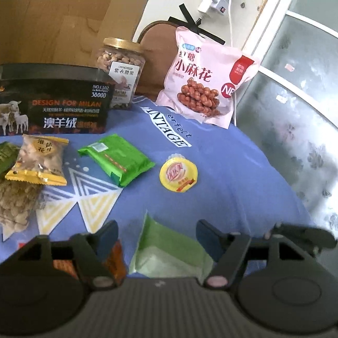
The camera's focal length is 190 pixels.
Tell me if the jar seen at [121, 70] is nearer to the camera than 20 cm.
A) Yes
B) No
B)
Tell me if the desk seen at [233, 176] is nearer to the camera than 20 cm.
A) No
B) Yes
A)
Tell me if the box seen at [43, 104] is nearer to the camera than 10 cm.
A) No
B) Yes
A)
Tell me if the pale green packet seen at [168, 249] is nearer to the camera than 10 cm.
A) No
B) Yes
A)
